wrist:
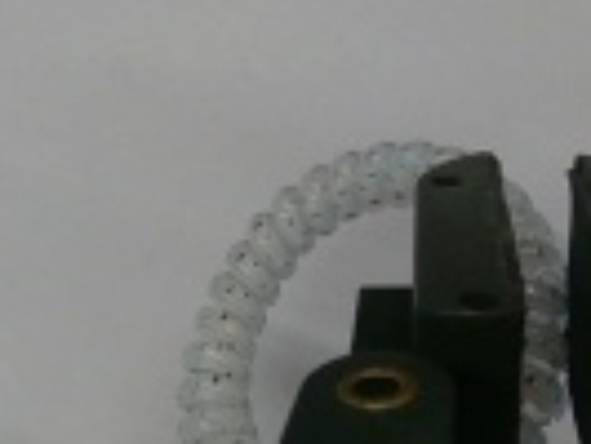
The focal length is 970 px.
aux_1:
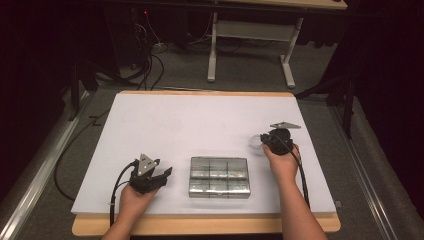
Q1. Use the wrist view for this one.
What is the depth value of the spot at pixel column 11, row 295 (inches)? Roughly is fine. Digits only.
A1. 7

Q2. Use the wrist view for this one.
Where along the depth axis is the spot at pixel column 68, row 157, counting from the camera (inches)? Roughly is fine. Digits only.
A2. 7

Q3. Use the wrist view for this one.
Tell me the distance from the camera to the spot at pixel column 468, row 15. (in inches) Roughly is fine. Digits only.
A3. 7

